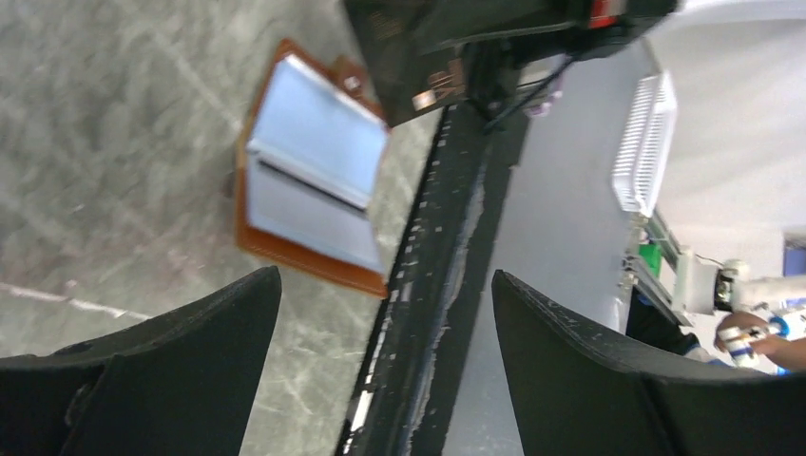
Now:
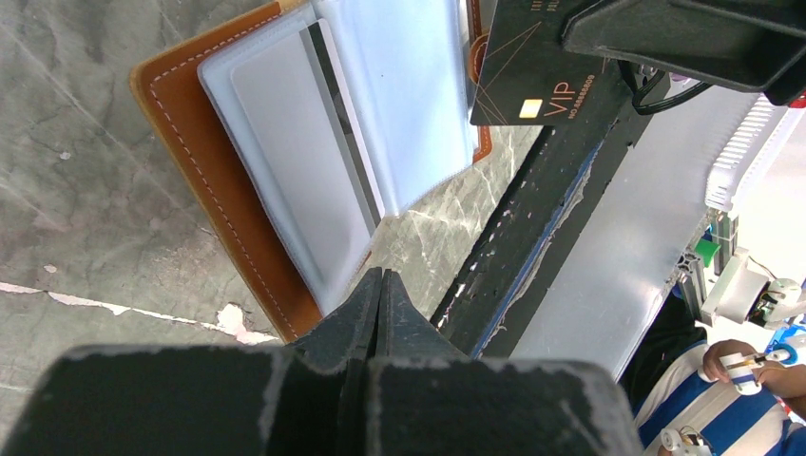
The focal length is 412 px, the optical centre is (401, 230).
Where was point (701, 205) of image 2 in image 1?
[619, 211]
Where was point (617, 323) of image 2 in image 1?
hidden
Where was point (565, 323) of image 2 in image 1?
hidden
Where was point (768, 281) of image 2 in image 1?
[718, 269]
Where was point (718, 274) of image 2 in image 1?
[674, 274]
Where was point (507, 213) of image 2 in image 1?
[417, 228]
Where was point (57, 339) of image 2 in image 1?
[79, 335]
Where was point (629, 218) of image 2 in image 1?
[543, 226]
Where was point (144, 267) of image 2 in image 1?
[135, 280]
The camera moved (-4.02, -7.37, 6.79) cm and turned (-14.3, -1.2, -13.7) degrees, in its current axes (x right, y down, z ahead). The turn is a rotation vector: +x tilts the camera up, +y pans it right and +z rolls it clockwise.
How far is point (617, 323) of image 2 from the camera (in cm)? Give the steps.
Match in image 1: hidden, so can't triangulate
Estimated depth ~ 54.5 cm
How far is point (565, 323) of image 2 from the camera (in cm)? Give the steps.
Match in image 1: hidden, so can't triangulate
Estimated depth ~ 41.7 cm
